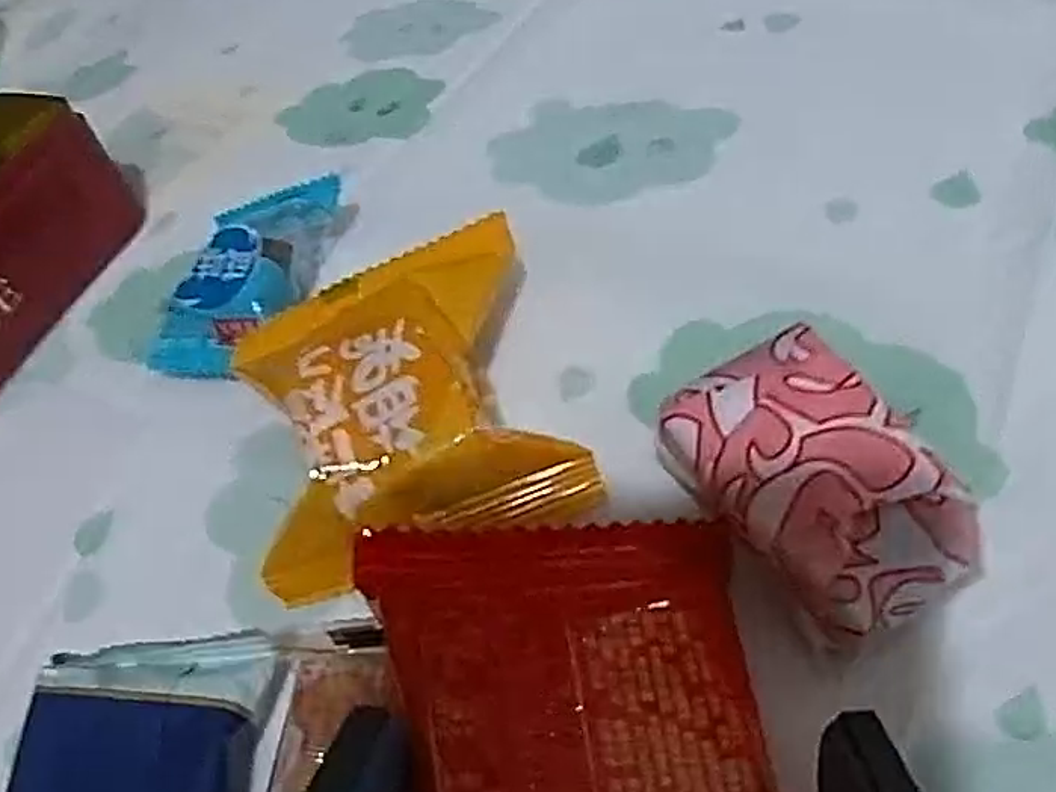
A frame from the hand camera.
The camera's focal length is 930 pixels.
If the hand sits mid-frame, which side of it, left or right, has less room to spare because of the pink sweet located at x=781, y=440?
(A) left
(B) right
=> B
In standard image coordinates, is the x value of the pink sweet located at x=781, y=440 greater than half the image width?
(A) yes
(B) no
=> A
